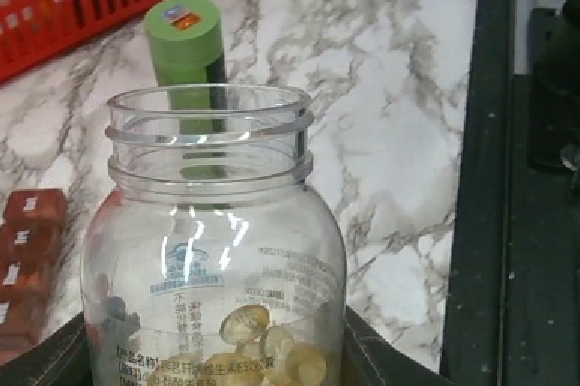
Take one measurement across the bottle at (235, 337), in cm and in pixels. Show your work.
Actual size: about 4.6 cm
Edge pixels: (89, 337), (341, 337)
Apparent size = 341 - 89 = 252 px
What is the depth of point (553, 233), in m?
0.39
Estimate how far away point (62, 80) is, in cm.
51.8
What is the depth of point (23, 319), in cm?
34.9
